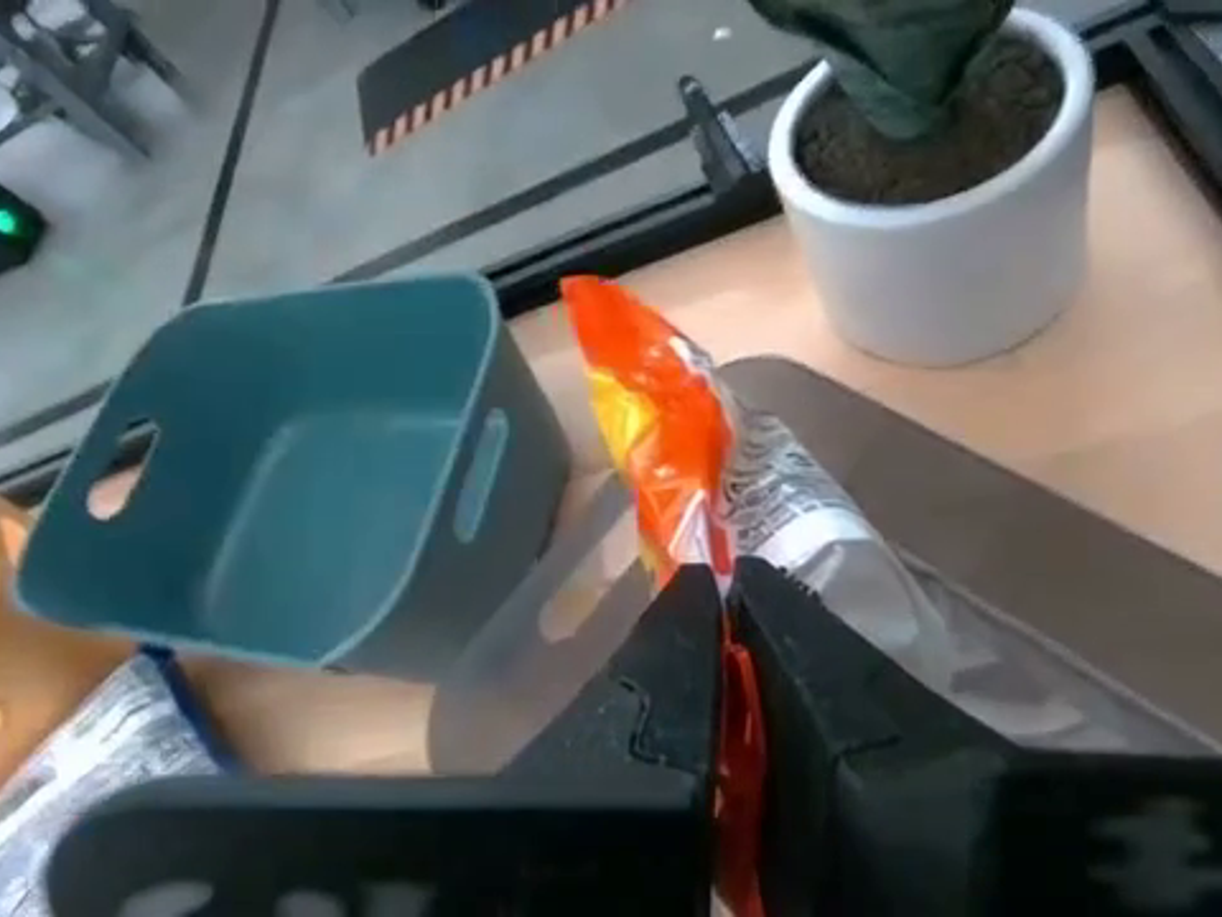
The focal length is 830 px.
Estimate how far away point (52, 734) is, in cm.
34.3
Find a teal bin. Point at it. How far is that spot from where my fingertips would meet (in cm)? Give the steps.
Where the fingertips would meet: pixel (718, 600), depth ≈ 10.9 cm
Teal bin: pixel (324, 536), depth ≈ 37.6 cm
Ahead = object depth − fingertip depth = 37.6 − 10.9 = 26.7 cm
Right of the fingertips ≈ -15.3 cm
Down from the fingertips ≈ 1.6 cm
Total distance = √(ahead² + right² + down²) = √(26.7² + (-15.3)² + 1.6²) = 30.8 cm
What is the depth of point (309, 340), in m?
0.362
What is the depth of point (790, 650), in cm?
7.8
